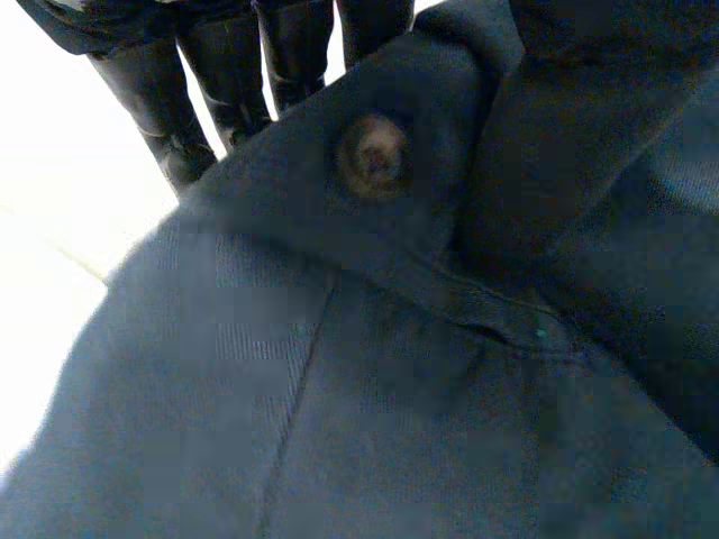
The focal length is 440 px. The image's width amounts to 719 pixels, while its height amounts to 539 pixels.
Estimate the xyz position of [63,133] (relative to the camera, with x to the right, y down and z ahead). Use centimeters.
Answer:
(-31.5, -14.9, 46.3)

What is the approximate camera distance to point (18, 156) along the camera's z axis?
0.463 meters

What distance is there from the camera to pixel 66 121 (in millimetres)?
461

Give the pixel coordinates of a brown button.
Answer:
[375,161]

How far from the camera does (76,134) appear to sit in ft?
1.526

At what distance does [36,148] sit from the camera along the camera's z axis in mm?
463

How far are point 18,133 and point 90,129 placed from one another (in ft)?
0.233

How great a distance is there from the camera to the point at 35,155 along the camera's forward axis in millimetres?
465

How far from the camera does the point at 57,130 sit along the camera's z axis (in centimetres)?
46.2

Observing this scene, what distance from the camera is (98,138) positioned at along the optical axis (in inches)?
18.47

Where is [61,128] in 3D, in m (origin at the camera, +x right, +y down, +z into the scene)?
(-0.317, -0.153, 0.462)

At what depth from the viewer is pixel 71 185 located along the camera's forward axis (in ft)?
1.563

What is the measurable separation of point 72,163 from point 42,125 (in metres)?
0.046
